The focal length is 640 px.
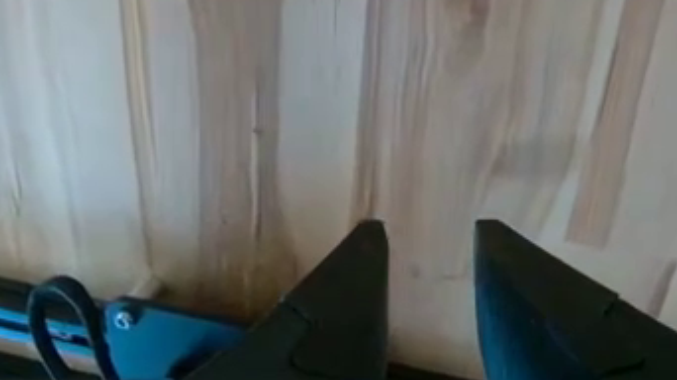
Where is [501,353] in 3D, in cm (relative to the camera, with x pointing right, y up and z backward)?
(2.2, -2.2, -8.8)

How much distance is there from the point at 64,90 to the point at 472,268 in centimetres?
19.1

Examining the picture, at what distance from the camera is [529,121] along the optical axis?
23.3cm

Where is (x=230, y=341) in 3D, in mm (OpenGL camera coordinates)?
(-48, -67, -294)

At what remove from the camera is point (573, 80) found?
22.1cm

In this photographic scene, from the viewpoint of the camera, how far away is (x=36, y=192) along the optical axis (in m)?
0.315

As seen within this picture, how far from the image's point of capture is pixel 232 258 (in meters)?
0.302

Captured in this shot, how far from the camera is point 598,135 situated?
0.750 ft

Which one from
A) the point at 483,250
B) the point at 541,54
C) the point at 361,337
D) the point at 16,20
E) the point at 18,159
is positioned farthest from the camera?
the point at 18,159

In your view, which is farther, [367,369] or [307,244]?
[307,244]

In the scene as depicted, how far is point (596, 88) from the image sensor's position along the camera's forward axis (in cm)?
22.0

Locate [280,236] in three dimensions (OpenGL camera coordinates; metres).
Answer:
(-0.026, -0.020, -0.289)

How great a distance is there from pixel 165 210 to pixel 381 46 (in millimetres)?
131

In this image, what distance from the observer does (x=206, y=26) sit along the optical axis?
0.249 meters

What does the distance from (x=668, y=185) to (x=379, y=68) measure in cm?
11.6

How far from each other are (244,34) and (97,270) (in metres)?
0.154

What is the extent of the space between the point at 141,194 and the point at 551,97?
185 millimetres

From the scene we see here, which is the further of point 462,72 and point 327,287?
point 462,72

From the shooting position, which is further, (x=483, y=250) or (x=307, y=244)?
(x=307, y=244)

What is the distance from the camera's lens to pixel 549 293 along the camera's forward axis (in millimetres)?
77

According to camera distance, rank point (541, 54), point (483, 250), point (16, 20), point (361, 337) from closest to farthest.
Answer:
point (361, 337) → point (483, 250) → point (541, 54) → point (16, 20)

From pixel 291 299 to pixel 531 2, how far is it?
17.1 centimetres

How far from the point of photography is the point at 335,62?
242 mm
